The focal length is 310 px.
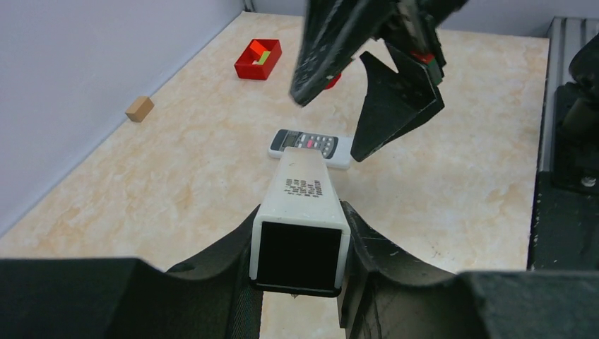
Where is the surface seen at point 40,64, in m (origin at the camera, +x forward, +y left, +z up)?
(0.495, 0.433, 0.172)

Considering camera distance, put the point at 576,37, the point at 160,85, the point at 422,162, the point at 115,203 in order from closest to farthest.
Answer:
the point at 422,162
the point at 115,203
the point at 576,37
the point at 160,85

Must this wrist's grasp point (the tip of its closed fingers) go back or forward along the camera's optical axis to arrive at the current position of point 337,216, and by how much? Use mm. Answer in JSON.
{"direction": "back", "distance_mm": 54}

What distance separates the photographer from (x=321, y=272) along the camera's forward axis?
0.091 metres

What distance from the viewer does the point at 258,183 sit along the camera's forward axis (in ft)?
1.520

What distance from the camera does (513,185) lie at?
395 millimetres

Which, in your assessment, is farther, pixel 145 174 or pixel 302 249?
pixel 145 174

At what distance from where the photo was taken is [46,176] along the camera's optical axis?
1.770ft

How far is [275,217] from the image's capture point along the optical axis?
0.089 metres

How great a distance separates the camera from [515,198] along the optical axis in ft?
1.259

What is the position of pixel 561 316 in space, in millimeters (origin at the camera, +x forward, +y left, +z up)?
(33, -29, -16)

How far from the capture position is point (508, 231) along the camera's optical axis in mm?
361

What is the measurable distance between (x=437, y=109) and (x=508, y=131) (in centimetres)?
27.8

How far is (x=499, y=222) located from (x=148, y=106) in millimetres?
637

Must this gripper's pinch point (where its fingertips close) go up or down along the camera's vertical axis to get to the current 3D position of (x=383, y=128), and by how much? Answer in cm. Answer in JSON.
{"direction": "up", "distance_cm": 5.4}

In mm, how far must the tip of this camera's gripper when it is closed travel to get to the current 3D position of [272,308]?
250

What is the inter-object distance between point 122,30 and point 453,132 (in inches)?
25.16

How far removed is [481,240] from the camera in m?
0.359

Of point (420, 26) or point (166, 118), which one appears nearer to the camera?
point (420, 26)

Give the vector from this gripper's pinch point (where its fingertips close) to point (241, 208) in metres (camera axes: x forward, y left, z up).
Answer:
(0.292, 0.090, -0.037)

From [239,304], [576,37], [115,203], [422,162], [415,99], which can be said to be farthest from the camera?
[576,37]

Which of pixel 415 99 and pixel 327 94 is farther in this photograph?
pixel 327 94

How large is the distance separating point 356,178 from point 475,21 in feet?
1.584

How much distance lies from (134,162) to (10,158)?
0.603ft

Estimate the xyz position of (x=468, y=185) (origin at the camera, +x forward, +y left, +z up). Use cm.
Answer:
(40.5, -21.9, -2.1)

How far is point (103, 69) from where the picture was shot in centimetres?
58.1

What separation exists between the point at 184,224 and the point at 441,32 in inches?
24.13
